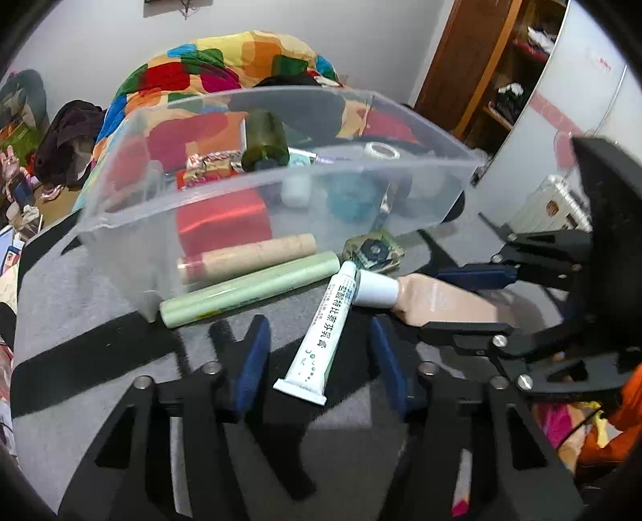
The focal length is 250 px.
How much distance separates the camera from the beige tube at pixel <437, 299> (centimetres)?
Close to 14 cm.
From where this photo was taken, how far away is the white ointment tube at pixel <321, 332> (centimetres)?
The depth is 12 cm.
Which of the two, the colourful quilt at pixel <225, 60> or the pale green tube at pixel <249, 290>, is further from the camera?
I'd go with the colourful quilt.
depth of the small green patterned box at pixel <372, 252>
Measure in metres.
Approximately 0.16 m.
